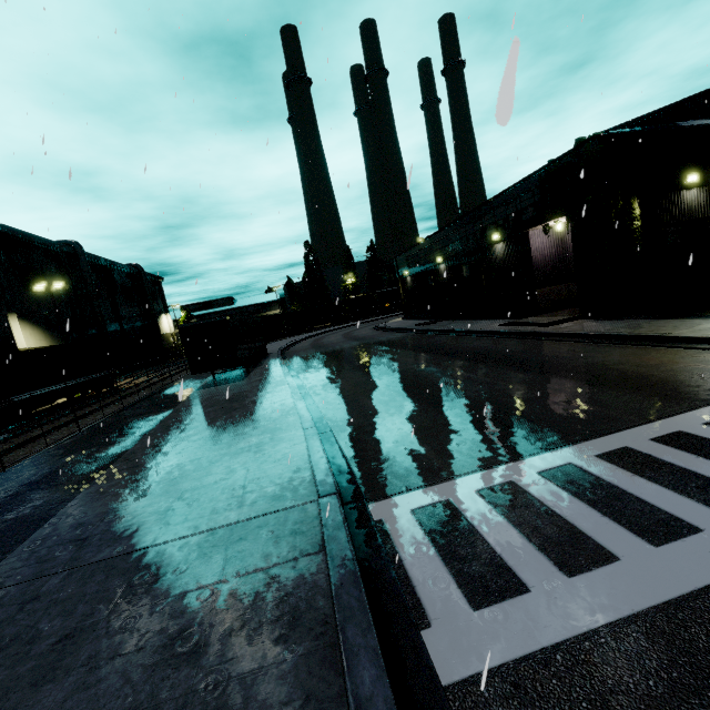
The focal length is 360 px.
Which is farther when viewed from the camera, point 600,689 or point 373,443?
point 373,443

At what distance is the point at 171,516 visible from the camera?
5953mm

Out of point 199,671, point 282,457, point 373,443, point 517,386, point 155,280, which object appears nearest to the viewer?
point 199,671

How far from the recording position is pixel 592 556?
3.80m

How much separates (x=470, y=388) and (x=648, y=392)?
4153 mm

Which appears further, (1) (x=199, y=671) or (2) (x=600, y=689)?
(1) (x=199, y=671)

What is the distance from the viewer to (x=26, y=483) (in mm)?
9992

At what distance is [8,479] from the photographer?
413 inches

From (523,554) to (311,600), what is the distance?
240cm

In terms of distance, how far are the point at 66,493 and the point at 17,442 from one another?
30.5ft

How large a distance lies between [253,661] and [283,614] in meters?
0.48

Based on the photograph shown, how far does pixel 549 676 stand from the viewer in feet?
9.08

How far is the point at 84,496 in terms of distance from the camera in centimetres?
759

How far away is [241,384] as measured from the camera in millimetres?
18844

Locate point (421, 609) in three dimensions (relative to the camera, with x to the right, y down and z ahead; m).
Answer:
(0.66, 2.56, 3.58)

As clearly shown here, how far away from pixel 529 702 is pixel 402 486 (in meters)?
3.40

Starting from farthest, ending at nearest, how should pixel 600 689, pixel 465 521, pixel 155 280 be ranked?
pixel 155 280 > pixel 465 521 > pixel 600 689

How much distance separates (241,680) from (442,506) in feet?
10.5

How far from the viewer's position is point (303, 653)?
306cm

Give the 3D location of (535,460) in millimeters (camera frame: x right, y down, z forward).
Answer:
(3019, 1774, 5945)

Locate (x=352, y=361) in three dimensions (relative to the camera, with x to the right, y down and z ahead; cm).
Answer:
(-16, 36, 2106)

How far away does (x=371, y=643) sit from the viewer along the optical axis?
9.86 feet

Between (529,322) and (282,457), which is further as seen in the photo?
(529,322)
